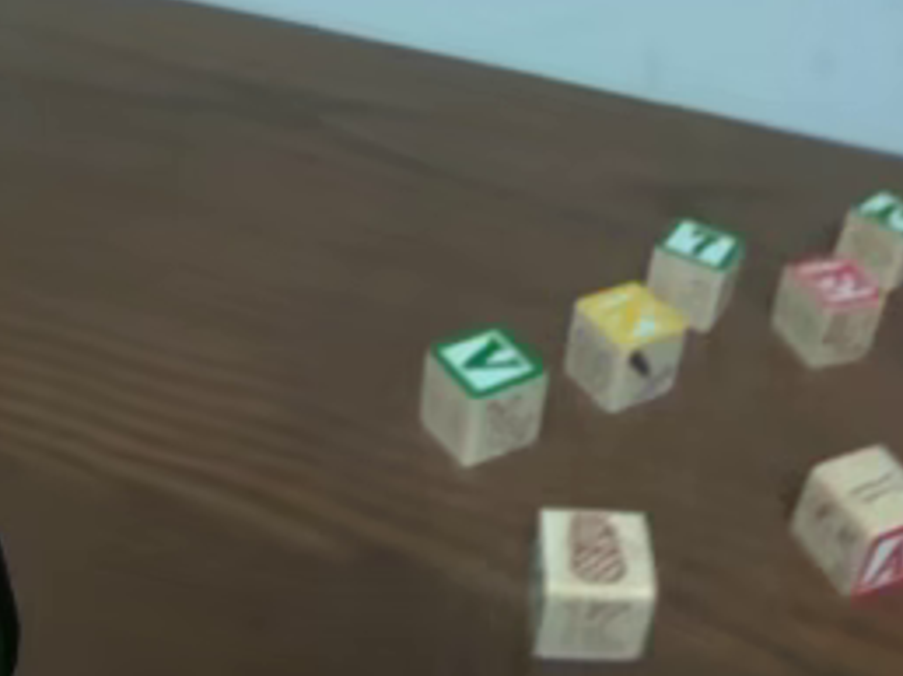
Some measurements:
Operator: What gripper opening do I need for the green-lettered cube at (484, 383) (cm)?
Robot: Around 5 centimeters, I'd say.
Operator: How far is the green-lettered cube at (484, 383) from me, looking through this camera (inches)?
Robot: Estimated at 15 inches.
